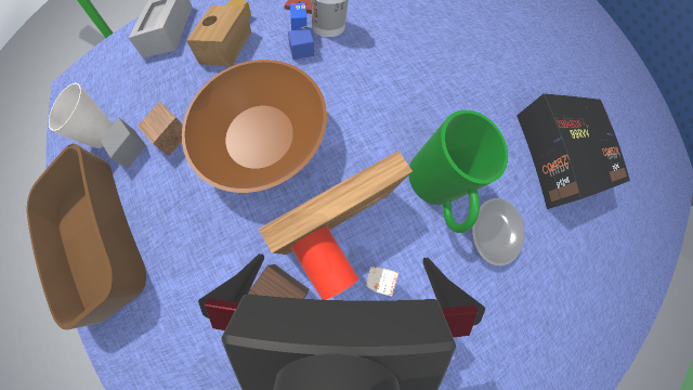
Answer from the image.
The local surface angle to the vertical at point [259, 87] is 42°.
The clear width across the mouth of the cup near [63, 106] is 7 cm.
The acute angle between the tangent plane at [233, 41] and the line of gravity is 0°.
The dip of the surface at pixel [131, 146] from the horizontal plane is 90°.
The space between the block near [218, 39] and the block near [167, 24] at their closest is 6 cm.
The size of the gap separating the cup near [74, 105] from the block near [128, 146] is 3 cm.
